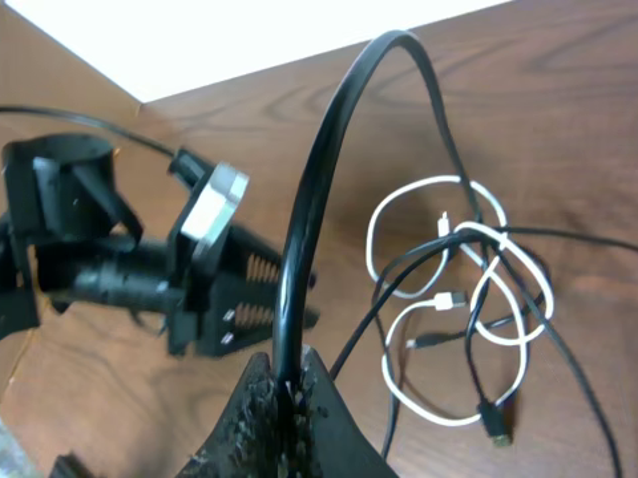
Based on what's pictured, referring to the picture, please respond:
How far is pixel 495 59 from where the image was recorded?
0.507 meters

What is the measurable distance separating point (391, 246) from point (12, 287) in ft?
1.168

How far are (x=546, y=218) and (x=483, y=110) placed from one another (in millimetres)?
149

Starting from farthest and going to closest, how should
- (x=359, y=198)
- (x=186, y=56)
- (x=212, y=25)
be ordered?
(x=186, y=56), (x=212, y=25), (x=359, y=198)

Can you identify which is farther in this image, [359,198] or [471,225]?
[359,198]

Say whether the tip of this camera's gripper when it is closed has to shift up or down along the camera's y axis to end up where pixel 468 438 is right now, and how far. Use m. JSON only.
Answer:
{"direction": "down", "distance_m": 0.130}

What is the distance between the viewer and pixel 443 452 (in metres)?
0.374

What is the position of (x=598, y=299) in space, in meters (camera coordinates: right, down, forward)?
(0.217, 0.047, 0.360)

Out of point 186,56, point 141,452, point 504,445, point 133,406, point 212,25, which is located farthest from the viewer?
point 186,56

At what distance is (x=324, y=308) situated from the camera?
1.635 feet

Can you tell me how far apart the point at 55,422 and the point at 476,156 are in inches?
31.39

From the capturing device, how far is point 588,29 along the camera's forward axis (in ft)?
1.502

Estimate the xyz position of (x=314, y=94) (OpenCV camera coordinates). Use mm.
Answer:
(-9, -223, 670)

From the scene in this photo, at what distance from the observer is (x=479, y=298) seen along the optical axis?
40.9 centimetres

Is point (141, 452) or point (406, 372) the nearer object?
point (406, 372)

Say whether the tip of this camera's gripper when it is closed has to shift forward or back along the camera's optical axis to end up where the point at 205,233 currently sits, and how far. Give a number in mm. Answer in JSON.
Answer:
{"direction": "forward", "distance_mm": 176}

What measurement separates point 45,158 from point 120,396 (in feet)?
1.681

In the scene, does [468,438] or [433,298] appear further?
[433,298]

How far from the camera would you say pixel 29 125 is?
881 mm

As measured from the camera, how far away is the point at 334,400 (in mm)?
77

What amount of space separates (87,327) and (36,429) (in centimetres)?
20.5

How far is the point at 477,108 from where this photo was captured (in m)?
0.494

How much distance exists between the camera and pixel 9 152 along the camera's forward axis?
9.85 inches

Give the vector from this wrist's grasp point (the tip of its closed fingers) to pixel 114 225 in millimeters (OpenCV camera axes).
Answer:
(-135, -44, 199)

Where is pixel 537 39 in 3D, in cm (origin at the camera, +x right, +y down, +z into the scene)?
(23.3, -21.5, 48.6)

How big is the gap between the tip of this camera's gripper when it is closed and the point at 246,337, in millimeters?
214

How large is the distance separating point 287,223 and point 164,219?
31.1 centimetres
